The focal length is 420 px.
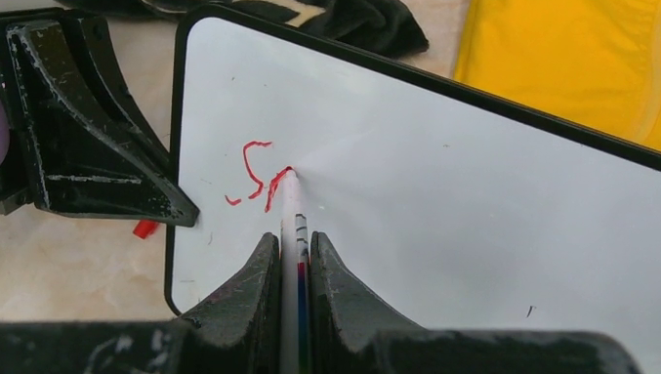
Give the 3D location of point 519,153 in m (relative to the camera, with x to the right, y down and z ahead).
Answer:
(0.073, -0.013, 0.167)

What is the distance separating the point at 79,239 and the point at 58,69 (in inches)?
7.30

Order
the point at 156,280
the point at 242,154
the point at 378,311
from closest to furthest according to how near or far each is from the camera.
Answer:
the point at 378,311
the point at 242,154
the point at 156,280

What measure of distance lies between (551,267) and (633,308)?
0.038m

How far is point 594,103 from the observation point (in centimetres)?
33.6

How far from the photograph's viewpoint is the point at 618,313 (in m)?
0.189

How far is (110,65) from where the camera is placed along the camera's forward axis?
22.4 cm

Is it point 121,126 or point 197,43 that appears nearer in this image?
point 197,43

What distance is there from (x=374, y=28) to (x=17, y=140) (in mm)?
298

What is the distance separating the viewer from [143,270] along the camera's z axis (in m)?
0.323

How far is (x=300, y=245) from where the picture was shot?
12.9 centimetres

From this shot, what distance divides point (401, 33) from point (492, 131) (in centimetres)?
25.8

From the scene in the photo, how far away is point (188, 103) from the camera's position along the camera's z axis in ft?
0.657

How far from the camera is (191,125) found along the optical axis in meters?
0.207

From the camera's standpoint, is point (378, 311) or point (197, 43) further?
point (197, 43)

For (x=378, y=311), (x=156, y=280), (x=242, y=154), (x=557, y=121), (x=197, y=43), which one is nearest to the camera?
(x=378, y=311)

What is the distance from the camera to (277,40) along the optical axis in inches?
6.83

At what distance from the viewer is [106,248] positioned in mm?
329

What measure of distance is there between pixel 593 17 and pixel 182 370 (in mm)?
429

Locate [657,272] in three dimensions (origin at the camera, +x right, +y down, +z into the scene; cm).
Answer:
(13.2, 3.5, 17.5)

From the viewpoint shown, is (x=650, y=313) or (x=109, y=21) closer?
(x=650, y=313)

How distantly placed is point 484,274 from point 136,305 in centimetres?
25.2

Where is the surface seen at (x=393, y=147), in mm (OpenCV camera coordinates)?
(27, -17, 181)
